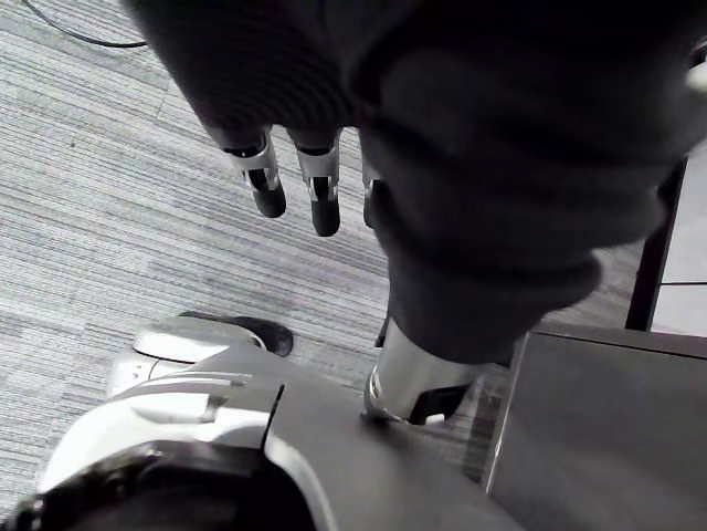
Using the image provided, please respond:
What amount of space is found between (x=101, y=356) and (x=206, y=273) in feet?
0.65

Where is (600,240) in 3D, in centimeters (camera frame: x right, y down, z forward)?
(4.3, -0.7, 6.1)

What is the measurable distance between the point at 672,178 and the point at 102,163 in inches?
45.52

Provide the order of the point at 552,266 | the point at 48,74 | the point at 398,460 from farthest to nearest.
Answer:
the point at 48,74, the point at 398,460, the point at 552,266

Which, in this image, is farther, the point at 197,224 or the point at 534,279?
the point at 197,224

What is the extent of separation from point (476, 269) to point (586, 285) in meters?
0.03

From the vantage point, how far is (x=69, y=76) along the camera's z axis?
1.621ft

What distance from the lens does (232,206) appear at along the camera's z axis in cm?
54.8

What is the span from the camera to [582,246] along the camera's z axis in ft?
0.20

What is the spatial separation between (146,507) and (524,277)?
0.12 m

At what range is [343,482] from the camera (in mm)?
75

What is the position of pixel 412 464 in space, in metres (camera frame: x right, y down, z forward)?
(0.015, 0.054, 0.098)

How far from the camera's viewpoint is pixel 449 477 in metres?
0.10

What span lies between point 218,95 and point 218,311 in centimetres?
51.9

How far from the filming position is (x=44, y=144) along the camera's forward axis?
19.33 inches

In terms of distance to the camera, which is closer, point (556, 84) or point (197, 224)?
point (556, 84)

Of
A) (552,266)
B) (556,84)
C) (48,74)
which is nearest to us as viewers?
(556,84)

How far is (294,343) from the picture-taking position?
22.50 inches

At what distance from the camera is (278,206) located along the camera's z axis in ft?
0.63

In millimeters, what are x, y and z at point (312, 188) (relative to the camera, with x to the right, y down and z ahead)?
(-27, -48, 178)

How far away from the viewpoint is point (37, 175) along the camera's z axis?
1.608 feet

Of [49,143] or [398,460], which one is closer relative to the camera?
[398,460]

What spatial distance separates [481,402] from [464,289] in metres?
0.67
